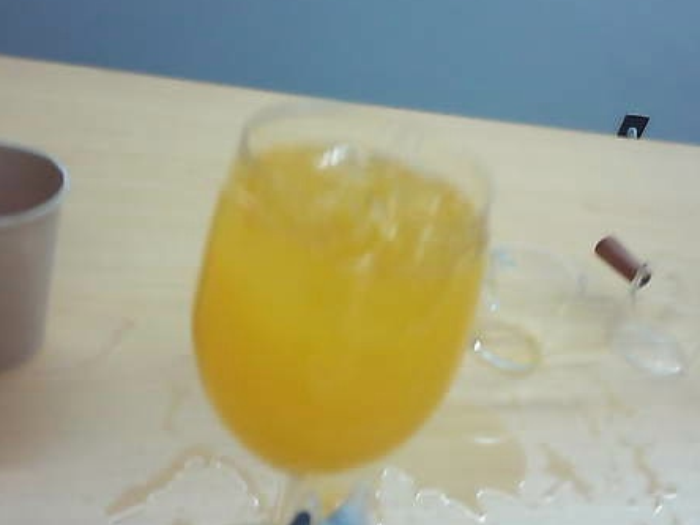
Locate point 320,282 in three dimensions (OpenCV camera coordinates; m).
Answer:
(-0.007, 0.005, 0.164)

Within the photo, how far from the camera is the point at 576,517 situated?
1.162 ft

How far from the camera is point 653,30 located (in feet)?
6.752

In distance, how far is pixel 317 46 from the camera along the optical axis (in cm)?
182.6

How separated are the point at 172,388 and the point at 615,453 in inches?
9.67

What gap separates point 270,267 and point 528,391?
30.2 centimetres

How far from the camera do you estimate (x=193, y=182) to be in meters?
0.554

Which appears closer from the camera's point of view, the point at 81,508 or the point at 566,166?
the point at 81,508

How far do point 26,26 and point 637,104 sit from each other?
172.7 centimetres

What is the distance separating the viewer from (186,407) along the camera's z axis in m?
0.362

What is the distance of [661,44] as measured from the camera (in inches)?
82.47

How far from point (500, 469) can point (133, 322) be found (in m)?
0.215

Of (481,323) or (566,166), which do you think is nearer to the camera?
(481,323)

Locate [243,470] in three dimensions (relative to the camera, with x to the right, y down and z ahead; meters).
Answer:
(-0.049, 0.097, 0.337)

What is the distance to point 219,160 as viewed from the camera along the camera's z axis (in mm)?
595

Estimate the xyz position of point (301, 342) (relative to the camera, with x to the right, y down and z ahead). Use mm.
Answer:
(-11, 19, 171)

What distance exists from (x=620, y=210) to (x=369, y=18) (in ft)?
4.203

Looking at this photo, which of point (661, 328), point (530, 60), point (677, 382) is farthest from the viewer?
point (530, 60)

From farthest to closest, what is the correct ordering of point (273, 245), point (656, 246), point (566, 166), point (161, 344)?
point (566, 166) → point (656, 246) → point (161, 344) → point (273, 245)

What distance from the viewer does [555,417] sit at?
1.359 feet

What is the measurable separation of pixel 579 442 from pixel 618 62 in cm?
195.7

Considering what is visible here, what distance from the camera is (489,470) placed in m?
0.368

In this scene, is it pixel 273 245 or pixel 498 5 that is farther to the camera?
pixel 498 5
